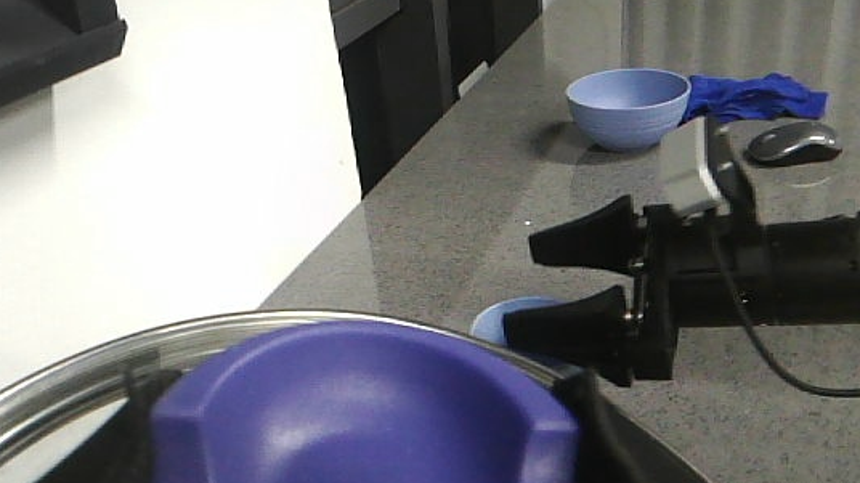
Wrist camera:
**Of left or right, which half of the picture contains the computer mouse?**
right

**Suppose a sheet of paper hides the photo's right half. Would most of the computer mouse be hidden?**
yes

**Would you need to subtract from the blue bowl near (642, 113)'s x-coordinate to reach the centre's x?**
yes

